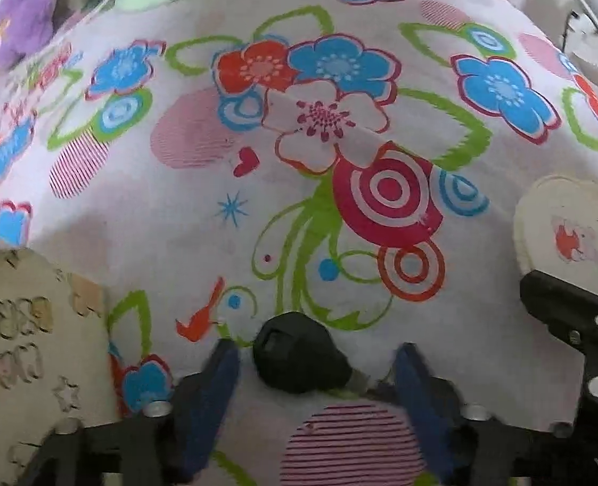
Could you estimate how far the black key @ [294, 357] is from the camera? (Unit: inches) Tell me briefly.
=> The distance between the lens and the black key @ [294, 357] is 4.6 inches.
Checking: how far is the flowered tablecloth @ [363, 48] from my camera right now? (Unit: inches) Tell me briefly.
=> The flowered tablecloth @ [363, 48] lies at roughly 7.5 inches from the camera.
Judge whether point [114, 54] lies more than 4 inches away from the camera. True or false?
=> True.
